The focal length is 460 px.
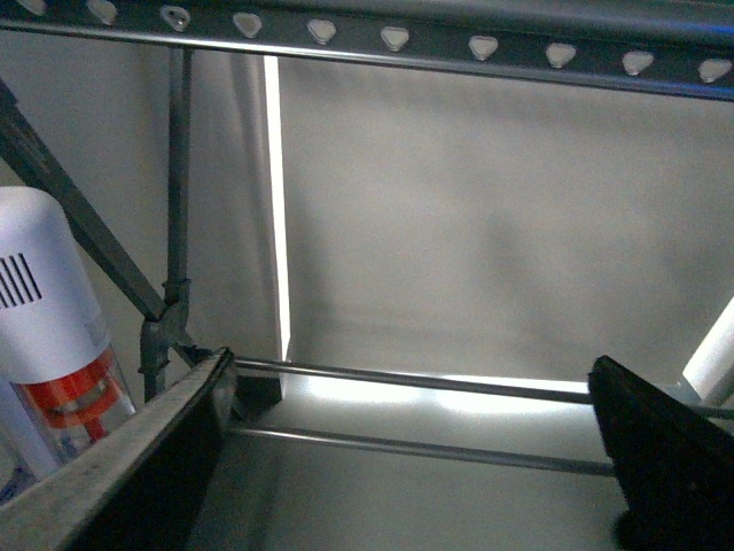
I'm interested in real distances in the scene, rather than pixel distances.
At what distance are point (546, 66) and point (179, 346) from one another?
2.904 feet

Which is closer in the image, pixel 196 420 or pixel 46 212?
pixel 196 420

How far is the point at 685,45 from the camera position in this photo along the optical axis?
1.023 ft

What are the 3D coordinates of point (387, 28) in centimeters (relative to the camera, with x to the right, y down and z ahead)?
(1.4, -17.3, 31.0)

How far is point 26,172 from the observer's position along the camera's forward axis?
0.499 m

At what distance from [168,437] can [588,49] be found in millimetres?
357

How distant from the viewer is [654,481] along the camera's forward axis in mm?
81

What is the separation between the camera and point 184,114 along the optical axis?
2.633 feet

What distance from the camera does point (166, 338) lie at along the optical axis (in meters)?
0.884

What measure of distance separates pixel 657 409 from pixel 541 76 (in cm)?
30.8

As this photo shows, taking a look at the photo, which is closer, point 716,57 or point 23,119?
point 716,57

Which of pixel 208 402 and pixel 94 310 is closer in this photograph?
pixel 208 402

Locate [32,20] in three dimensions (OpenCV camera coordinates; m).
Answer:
(-0.231, -0.181, 0.315)

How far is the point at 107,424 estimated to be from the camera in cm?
53.2

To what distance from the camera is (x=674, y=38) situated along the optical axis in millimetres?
308

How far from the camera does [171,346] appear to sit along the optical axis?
918 mm

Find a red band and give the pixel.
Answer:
(71, 387)

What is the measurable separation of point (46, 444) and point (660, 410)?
0.631 meters
